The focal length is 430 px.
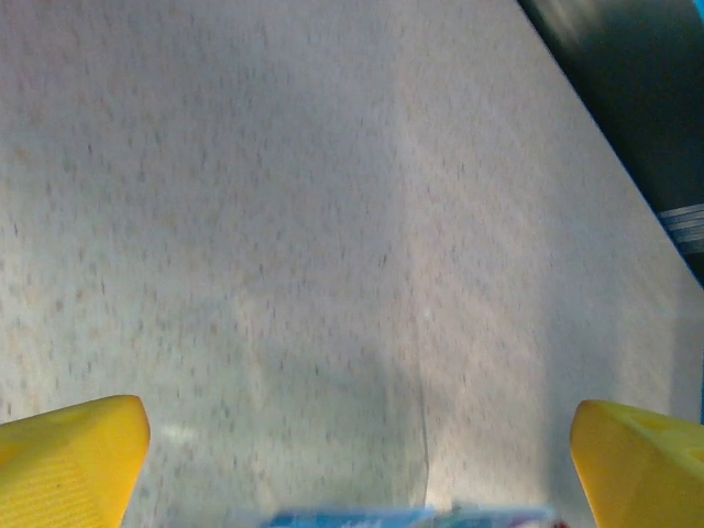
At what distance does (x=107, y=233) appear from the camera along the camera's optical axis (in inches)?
9.17

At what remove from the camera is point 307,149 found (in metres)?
0.317

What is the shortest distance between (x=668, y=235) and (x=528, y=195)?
0.432 metres

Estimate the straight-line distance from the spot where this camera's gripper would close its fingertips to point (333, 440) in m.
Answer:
0.227

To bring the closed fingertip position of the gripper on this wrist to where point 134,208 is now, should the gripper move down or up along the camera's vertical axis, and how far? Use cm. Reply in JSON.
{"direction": "up", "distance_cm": 6.6}

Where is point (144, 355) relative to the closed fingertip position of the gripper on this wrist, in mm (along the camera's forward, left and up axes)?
(144, 117, -17)

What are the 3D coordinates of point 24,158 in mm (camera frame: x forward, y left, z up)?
(215, 166, 53)

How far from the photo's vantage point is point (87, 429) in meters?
0.073

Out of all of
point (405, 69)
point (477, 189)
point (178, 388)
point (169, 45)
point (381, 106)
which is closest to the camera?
point (178, 388)

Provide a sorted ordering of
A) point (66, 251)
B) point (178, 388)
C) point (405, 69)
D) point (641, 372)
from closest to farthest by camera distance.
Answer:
point (66, 251) < point (178, 388) < point (405, 69) < point (641, 372)

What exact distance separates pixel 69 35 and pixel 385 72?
23.6 cm

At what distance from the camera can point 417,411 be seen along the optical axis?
350 mm

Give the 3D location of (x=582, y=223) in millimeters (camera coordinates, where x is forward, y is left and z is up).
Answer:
(556, -301, 52)

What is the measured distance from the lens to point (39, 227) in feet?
0.706

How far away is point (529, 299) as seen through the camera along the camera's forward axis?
46.4cm

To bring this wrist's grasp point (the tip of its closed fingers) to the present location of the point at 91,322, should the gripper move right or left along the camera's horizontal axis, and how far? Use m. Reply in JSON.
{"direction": "left", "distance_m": 0.138}

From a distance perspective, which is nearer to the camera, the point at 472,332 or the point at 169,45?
the point at 169,45

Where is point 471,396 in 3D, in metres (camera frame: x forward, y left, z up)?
(0.391, -0.109, -0.122)

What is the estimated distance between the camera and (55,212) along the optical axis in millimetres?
220

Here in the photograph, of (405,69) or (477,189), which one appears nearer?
(405,69)

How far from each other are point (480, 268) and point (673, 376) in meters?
0.501

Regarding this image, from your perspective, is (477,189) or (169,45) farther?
(477,189)

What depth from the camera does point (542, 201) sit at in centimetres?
50.5

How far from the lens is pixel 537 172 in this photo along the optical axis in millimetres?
504

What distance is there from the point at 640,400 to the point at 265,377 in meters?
0.577

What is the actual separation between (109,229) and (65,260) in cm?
2.7

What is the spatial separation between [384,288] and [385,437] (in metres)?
0.114
